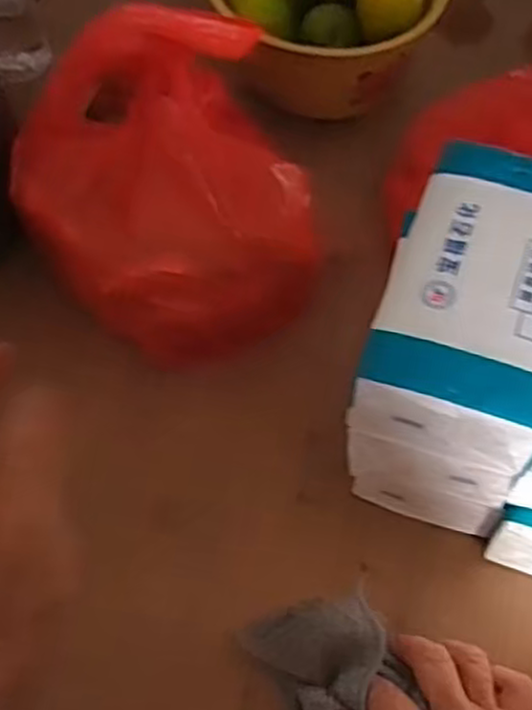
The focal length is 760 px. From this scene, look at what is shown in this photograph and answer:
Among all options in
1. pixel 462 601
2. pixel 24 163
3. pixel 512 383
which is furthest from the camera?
pixel 24 163

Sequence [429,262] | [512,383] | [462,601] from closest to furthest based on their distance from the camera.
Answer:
[512,383] → [429,262] → [462,601]

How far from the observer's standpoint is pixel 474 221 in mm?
375

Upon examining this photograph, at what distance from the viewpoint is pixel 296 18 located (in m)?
0.651

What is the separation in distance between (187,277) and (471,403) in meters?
0.208

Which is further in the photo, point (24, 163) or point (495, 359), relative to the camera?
point (24, 163)

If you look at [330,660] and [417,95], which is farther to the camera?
[417,95]

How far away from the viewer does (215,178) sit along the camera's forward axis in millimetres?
508

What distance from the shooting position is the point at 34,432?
31.8 cm

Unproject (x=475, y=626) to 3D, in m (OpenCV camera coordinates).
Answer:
(0.127, 0.164, 0.435)

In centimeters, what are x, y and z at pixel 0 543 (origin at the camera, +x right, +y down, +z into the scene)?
(-10.4, 7.6, 30.2)

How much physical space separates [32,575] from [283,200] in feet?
1.026

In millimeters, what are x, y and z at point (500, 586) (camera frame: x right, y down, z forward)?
(146, 143, 447)

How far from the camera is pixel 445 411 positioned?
334mm

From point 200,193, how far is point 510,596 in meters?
0.306

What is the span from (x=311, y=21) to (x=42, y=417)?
0.442m

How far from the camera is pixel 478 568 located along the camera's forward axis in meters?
0.454

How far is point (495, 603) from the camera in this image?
0.442 metres

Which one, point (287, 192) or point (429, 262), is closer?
point (429, 262)

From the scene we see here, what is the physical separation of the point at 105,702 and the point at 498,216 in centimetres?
31.7

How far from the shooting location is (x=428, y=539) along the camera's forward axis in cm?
46.6

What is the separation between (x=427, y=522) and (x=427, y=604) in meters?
0.052

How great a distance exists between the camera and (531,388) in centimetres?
32.8
